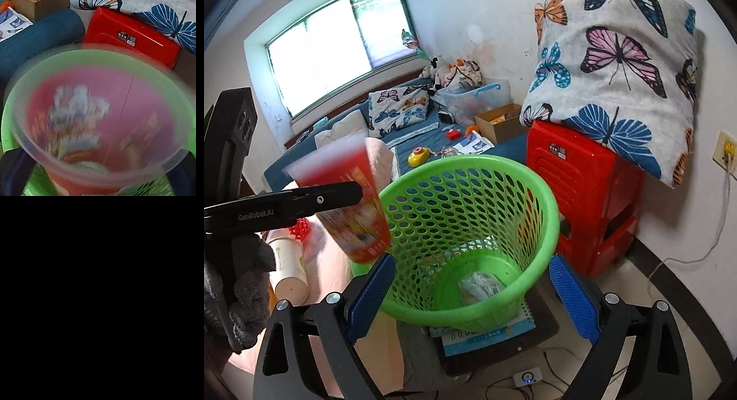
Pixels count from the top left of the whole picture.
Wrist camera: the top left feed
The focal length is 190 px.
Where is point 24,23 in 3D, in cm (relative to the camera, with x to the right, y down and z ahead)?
(-34.4, -34.3, 79.9)

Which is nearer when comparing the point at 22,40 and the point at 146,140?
the point at 146,140

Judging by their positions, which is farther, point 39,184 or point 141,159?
point 39,184

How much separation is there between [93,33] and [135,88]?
1.599 ft

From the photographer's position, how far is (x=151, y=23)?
0.475 m

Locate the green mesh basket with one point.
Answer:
(190, 145)

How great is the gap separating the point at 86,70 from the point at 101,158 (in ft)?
0.260

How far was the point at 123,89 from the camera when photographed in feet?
0.400

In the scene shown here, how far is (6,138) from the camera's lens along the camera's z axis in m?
0.192

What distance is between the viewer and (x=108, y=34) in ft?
1.757

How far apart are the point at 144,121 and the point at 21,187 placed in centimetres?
8.3

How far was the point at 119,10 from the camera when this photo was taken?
501mm

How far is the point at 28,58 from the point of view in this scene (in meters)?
0.736

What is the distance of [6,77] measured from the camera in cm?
67.5

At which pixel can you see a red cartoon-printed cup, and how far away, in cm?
(97, 129), 14.1 cm

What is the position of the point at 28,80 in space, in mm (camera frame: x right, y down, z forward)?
(-35, -9, 92)

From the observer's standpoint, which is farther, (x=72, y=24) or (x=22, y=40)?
(x=72, y=24)

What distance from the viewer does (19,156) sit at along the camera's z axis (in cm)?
8.6

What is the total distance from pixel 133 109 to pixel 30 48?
2.366ft
